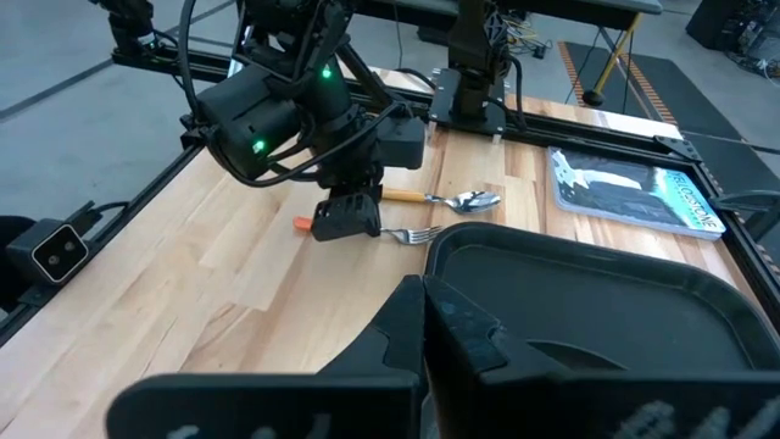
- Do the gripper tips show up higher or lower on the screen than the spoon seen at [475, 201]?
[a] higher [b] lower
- b
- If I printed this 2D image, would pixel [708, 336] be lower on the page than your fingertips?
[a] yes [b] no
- a
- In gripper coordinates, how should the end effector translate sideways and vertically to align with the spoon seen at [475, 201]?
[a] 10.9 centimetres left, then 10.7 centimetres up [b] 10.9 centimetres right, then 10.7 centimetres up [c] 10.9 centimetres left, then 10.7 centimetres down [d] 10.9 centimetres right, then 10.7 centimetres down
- d
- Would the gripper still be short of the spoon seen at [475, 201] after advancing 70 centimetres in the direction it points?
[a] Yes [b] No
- b
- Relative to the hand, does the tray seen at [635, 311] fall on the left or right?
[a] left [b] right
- b
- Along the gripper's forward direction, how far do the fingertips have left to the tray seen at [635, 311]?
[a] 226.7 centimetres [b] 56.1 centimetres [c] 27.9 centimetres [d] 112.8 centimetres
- c
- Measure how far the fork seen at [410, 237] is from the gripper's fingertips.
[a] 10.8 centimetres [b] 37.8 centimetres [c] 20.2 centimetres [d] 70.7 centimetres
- b
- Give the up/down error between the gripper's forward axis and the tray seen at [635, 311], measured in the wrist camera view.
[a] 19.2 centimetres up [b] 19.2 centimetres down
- b
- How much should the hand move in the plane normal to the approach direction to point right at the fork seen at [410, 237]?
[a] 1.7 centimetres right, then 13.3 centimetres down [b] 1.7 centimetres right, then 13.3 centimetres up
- a
